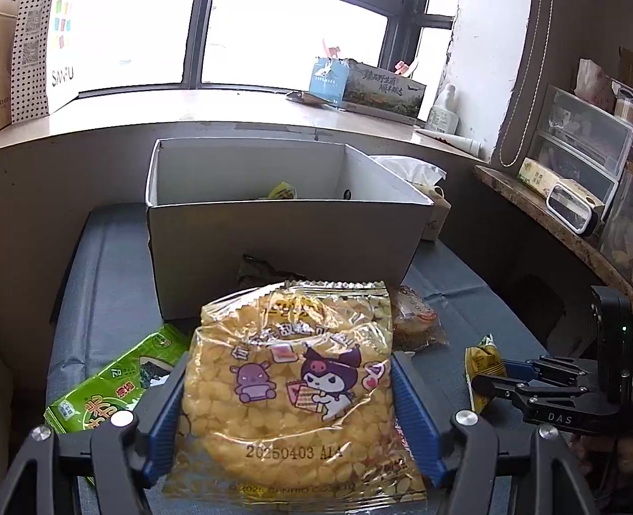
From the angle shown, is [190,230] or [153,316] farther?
[153,316]

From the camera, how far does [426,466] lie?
0.220 ft

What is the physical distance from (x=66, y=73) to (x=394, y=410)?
98.1cm

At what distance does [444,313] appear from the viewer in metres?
0.37

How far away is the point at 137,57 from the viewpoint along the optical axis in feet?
2.30

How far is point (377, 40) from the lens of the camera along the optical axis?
982mm

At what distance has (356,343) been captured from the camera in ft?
0.37

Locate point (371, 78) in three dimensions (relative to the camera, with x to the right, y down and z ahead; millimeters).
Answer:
(168, -525, 787)

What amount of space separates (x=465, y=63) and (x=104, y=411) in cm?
111.6

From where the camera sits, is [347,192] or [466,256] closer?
[347,192]

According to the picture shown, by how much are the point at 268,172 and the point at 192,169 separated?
11.1 centimetres

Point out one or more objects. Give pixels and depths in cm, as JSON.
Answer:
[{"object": "green seaweed pack", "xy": [110, 388], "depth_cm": 17.8}, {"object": "white cardboard box", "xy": [280, 233], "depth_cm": 26.3}]

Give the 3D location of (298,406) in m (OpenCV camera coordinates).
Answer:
(-0.005, 0.048, 0.091)

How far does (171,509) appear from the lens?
0.437ft

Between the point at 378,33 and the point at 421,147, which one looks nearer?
the point at 421,147

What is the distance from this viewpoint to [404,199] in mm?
367

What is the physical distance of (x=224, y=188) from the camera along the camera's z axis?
419 mm

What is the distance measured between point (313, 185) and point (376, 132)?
0.23 metres
